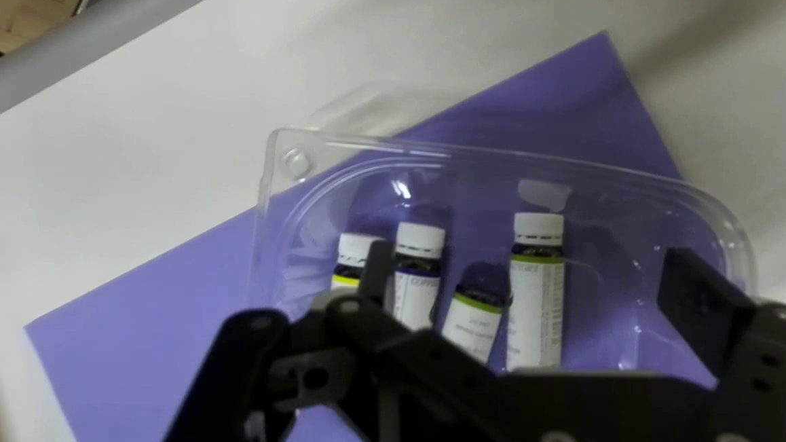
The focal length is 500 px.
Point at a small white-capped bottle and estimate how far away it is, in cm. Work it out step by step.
Pixel: (536, 309)
Endpoints: (510, 290), (564, 292)
Size in pixels = sqrt((564 - 510)^2 + (292 - 290)^2) = 54 px
Real size: about 2.4 cm
Distance = focal length * real size / size in pixels = 500 * 2.4 / 54 = 22.2 cm
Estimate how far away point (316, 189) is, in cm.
24.5
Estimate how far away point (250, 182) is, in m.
0.25
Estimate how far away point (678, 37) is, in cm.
23.7
